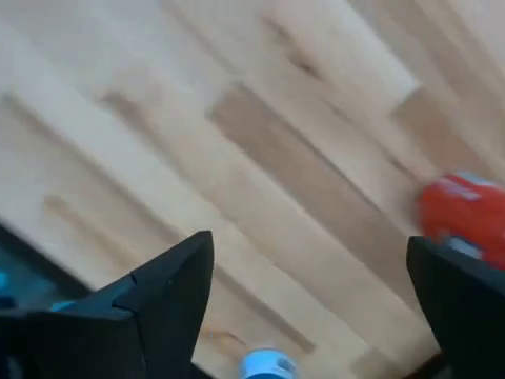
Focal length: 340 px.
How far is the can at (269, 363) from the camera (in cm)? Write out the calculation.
True span ≈ 4.9 cm
Edge pixels: (241, 363), (294, 363)
Span in the image = 294 - 241 = 53 px
Distance from the camera = focal length × true span / span in the image = 340 × 4.9 / 53 = 31.4 cm
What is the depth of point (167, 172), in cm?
27.6
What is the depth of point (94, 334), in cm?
4.7
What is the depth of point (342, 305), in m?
0.313
